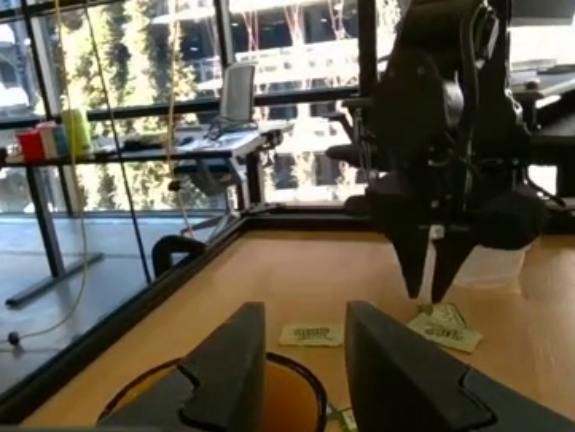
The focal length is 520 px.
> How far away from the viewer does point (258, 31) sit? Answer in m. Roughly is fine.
around 3.29 m
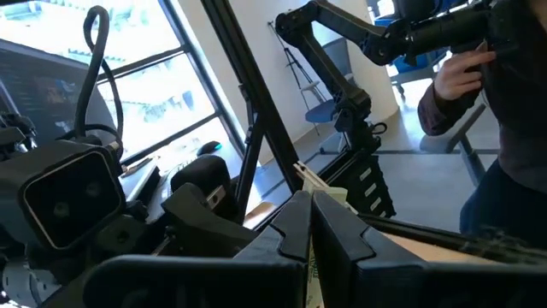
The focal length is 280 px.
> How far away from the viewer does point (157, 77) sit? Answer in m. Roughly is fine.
around 2.81 m
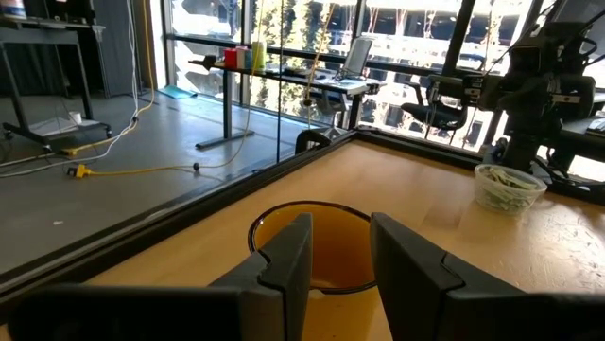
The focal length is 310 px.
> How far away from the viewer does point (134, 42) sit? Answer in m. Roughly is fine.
around 4.18 m
